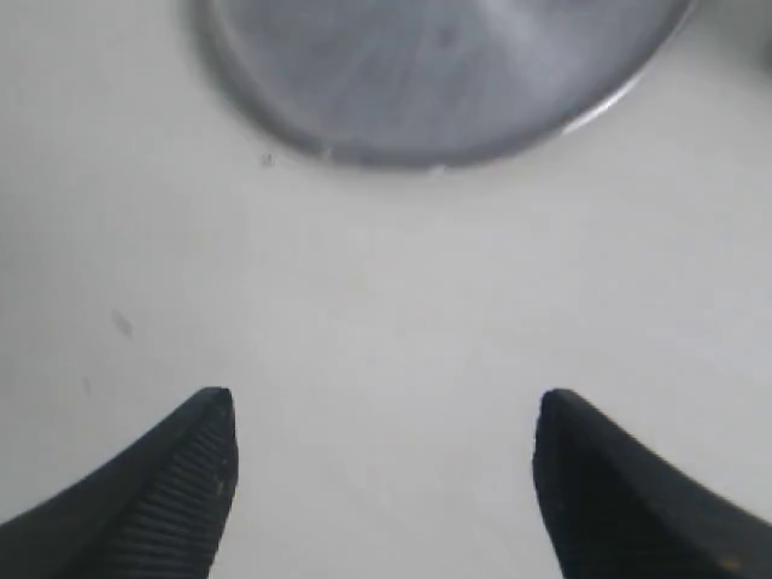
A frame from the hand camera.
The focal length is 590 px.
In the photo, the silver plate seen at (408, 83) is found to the right of the gripper.
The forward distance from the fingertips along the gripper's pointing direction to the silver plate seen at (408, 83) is 0.216 m.
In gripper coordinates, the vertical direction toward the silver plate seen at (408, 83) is up.
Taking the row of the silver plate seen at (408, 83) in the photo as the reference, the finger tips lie below it.
